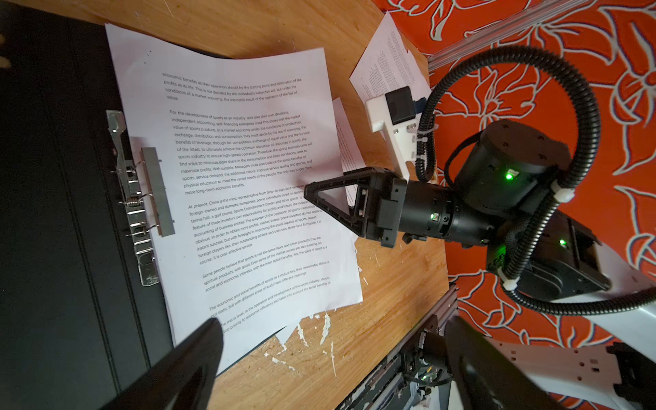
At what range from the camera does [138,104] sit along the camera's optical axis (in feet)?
0.66

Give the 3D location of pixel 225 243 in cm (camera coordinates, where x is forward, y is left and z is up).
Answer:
(24.4, 11.3, -4.5)

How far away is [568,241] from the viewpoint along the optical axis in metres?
0.21

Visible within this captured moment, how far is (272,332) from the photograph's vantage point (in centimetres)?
27.5

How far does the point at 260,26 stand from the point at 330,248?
0.30 metres

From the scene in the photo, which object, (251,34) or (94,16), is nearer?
(94,16)

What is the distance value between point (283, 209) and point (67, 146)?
7.55 inches

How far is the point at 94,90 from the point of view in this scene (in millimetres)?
181

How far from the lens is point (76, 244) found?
0.17 meters

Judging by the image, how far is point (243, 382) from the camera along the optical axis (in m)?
0.25

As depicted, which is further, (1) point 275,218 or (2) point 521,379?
(1) point 275,218

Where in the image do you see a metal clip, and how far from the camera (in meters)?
[153, 191], 0.189 meters

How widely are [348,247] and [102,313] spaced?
0.29 m

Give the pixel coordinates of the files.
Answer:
(241, 177)

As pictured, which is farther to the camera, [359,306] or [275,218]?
[359,306]

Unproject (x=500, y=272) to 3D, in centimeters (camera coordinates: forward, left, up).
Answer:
(23.8, -17.5, -7.2)

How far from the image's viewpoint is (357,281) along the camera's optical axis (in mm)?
393

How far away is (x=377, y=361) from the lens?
0.43m

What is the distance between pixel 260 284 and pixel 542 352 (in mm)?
493
